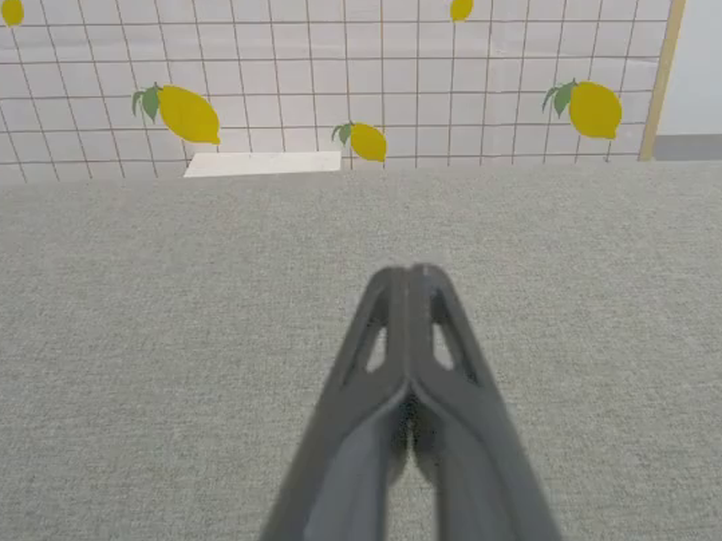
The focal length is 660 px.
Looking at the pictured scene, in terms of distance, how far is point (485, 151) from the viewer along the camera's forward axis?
1.000m

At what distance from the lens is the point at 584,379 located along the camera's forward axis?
0.958 feet

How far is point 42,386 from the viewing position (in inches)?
12.10

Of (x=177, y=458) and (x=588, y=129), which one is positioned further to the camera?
(x=588, y=129)

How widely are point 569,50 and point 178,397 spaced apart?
2.626 feet

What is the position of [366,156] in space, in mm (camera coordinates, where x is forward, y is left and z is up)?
(992, -7, 174)

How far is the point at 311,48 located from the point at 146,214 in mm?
550

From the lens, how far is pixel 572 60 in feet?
2.996

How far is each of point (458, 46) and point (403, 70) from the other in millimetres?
83

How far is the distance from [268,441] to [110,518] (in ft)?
0.210

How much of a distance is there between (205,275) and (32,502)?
148 millimetres

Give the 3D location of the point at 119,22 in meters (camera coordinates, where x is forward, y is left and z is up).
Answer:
(0.885, 0.326, 0.336)

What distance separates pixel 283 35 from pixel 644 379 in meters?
0.747

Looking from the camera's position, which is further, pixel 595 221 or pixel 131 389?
pixel 595 221

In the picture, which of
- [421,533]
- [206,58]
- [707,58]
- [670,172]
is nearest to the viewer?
[421,533]

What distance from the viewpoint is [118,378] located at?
0.310 m

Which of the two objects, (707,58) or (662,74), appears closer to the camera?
(662,74)

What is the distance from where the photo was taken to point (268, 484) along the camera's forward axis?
25.8cm

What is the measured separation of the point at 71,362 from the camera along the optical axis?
32.0cm

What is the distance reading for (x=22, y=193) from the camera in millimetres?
476

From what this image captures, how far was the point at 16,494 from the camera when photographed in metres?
0.261

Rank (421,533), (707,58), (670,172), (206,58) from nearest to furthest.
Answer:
(421,533), (670,172), (206,58), (707,58)

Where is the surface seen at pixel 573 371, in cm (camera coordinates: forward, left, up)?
(29.6, -9.5, -4.5)
